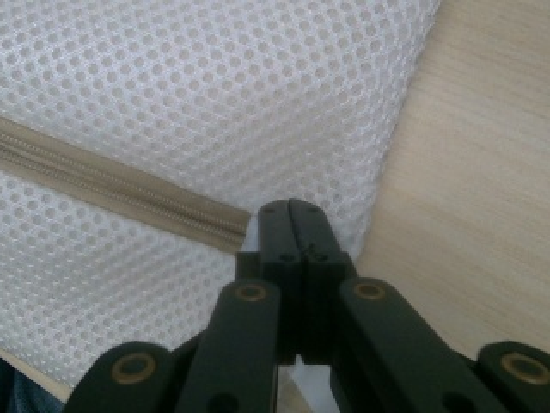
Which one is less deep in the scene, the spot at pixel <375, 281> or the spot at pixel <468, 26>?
the spot at pixel <375, 281>
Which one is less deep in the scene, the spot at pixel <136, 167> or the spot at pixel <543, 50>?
the spot at pixel <543, 50>
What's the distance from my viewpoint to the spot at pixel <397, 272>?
roughly 4.5 inches
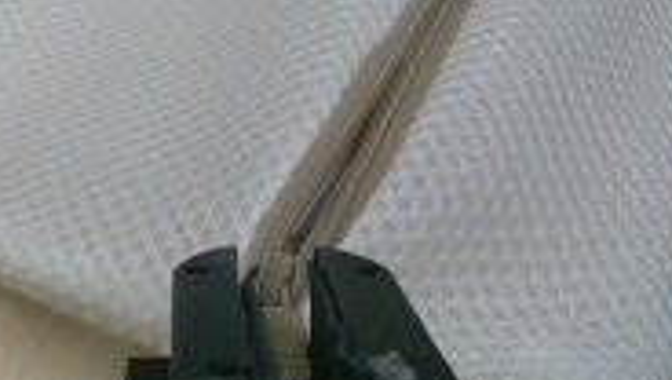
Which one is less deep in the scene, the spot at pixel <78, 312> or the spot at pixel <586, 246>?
the spot at pixel <78, 312>
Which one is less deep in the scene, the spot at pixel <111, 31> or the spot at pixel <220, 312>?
the spot at pixel <220, 312>
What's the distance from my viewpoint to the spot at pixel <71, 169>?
roughly 6.9 inches
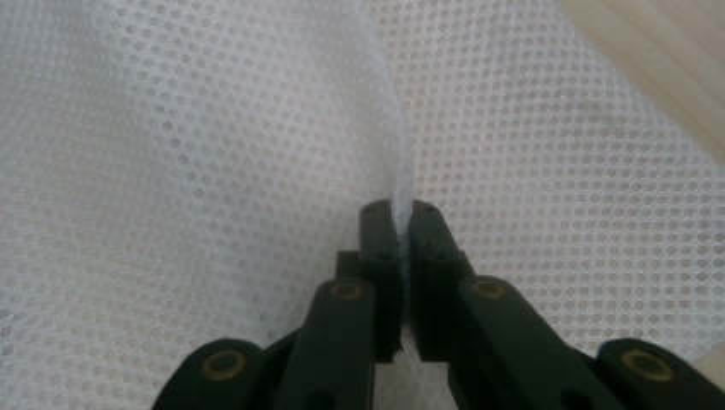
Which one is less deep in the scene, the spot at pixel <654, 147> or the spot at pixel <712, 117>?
the spot at pixel <654, 147>
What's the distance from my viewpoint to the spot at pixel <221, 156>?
roughly 4.0 inches
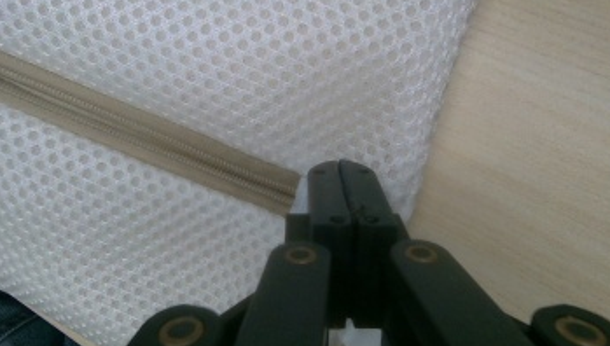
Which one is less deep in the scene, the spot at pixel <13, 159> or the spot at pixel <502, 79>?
the spot at pixel <502, 79>
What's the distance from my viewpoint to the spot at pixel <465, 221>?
roughly 4.9 inches
